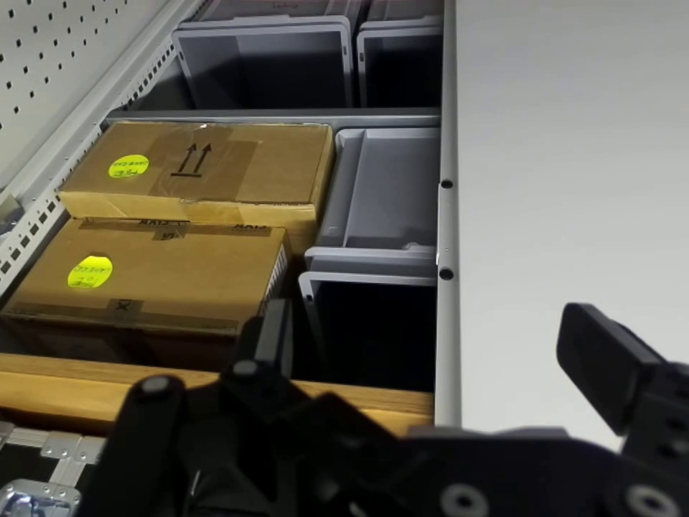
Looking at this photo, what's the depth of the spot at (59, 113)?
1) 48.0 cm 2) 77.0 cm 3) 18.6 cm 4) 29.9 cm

2

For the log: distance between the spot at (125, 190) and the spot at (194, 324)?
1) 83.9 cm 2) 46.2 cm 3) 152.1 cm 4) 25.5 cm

4

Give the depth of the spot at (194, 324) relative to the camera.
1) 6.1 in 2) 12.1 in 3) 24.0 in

3

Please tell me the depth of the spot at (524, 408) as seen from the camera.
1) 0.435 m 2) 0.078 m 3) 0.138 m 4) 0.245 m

1

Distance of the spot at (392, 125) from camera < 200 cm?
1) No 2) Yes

2

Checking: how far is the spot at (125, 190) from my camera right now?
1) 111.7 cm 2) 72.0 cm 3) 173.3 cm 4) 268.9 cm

2

